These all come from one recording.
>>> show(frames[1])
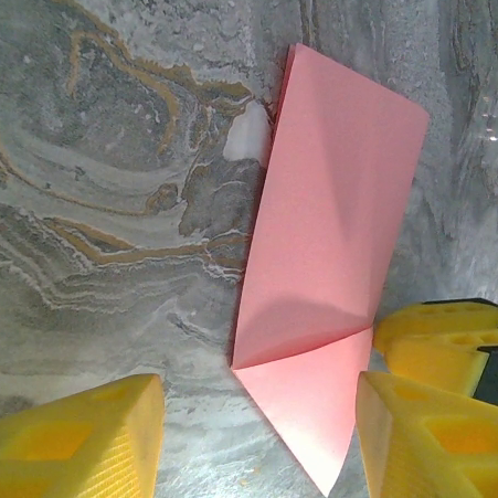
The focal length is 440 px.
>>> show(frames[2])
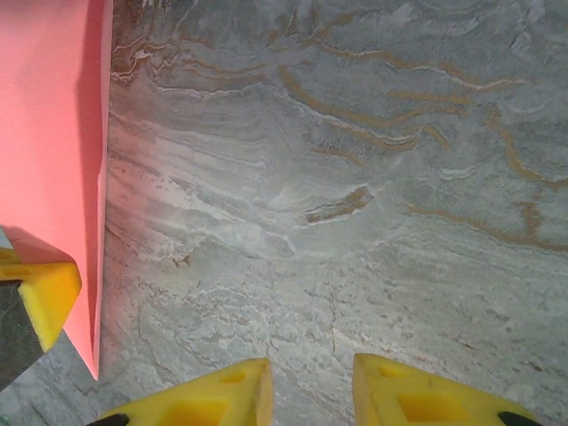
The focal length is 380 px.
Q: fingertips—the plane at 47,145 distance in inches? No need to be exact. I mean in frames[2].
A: 7 inches.
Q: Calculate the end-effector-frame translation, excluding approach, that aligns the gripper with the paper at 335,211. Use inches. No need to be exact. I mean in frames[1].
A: 1 inch to the right; 0 inches up.
